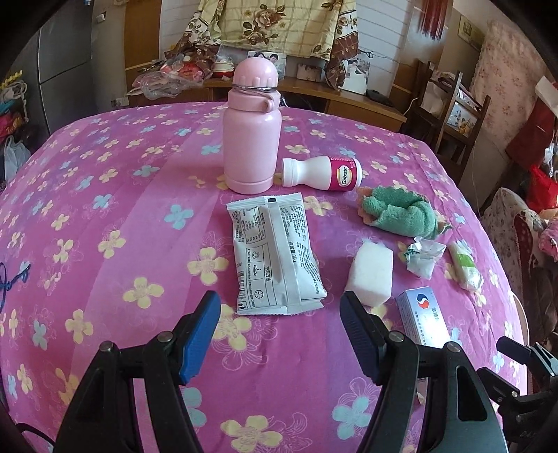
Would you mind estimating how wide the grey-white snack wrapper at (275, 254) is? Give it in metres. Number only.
0.076
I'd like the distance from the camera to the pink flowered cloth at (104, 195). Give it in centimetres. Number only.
24.2
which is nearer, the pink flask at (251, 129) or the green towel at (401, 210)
pink flask
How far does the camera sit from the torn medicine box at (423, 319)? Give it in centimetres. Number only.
16.6
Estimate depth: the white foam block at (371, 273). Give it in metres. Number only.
0.181
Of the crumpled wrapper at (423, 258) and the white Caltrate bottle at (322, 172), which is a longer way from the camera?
white Caltrate bottle
